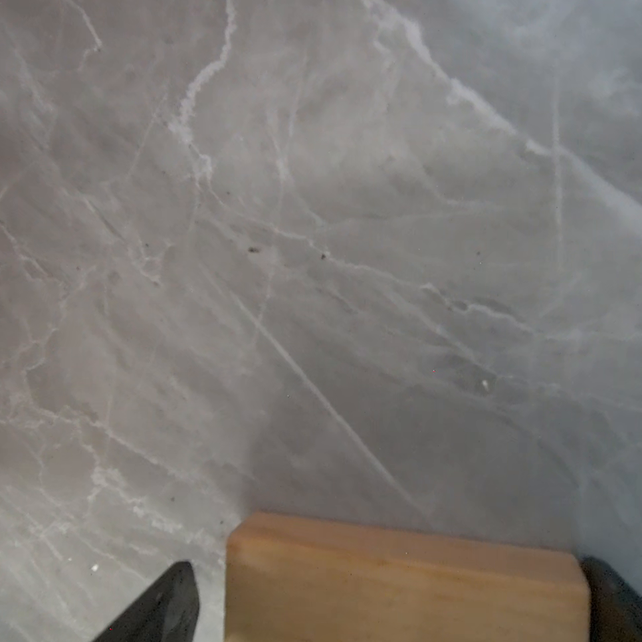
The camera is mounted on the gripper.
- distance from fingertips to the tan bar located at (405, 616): 0.7 cm
